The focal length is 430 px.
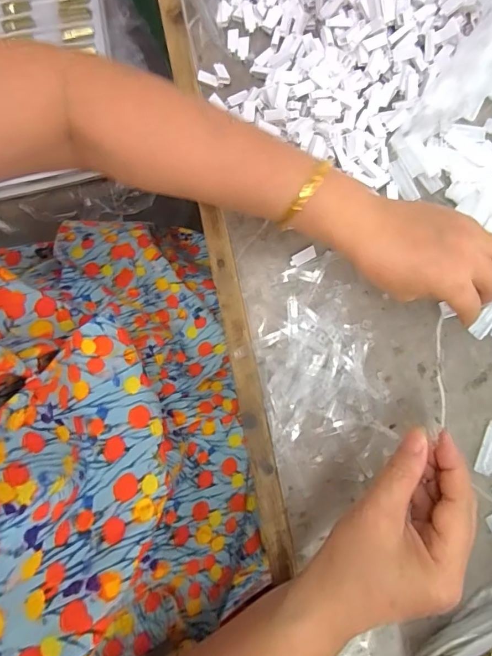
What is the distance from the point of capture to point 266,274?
1.213 ft

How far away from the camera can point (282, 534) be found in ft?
1.12

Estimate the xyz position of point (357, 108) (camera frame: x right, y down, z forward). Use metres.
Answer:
(0.104, -0.205, 0.358)

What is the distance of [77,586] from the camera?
0.26 meters

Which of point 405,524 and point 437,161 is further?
point 437,161

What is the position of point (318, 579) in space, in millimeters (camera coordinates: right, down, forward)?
(45, 138, 267)

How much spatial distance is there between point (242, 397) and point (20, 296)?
0.558 ft

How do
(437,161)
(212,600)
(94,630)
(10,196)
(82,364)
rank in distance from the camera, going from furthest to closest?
(10,196)
(212,600)
(437,161)
(82,364)
(94,630)

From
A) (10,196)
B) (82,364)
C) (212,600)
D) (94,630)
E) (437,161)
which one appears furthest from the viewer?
(10,196)

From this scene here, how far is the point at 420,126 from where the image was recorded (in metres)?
0.34

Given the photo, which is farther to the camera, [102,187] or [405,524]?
[102,187]

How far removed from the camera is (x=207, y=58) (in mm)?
383

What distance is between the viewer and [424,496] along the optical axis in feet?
0.96

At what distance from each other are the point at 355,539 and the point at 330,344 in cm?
14.3

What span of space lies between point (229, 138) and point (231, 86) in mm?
159

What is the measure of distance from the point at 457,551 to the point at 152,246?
344 millimetres

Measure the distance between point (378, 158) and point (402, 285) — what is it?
151 millimetres

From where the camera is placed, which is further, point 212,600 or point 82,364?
point 212,600

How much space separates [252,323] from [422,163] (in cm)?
20.7

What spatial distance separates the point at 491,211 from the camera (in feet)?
1.09

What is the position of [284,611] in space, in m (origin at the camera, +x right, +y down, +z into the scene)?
(0.027, 0.159, 0.280)

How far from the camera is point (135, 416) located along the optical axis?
0.30m

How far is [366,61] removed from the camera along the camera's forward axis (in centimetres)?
34.5
